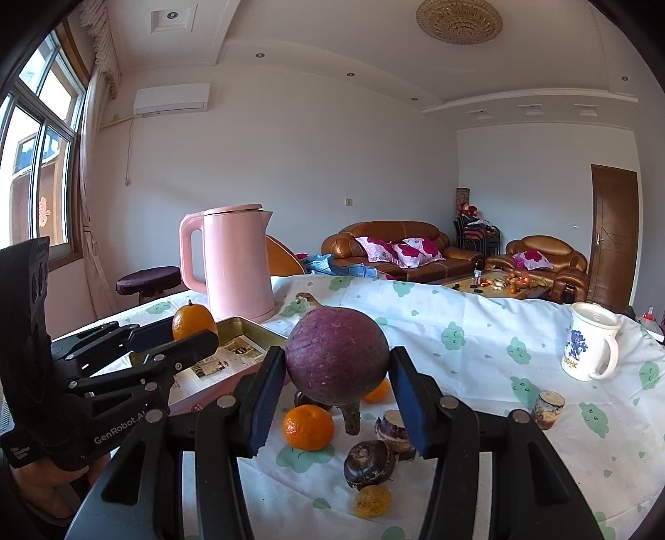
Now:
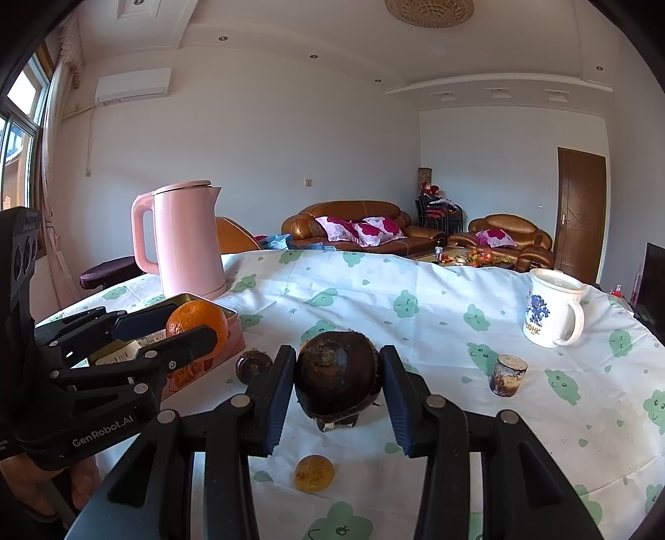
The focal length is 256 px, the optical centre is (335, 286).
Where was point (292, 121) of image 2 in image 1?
[332, 139]
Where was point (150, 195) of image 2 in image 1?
[199, 215]
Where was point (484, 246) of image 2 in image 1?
[521, 268]
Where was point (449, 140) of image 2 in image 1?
[486, 159]
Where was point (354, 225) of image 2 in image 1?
[394, 246]
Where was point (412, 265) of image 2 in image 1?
[459, 296]
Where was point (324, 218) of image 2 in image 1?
[364, 238]
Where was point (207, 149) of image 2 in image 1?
[248, 165]
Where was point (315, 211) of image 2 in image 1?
[355, 231]
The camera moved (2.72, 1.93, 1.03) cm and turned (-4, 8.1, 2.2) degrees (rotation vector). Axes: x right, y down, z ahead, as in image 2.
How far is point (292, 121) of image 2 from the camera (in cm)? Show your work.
Same point in image 1: (332, 139)
Lens distortion: too large to triangulate
Depth by eye ≈ 255.3 cm
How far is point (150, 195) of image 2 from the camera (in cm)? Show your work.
Same point in image 1: (199, 215)
Lens distortion: too large to triangulate
Depth by eye ≈ 37.3 cm
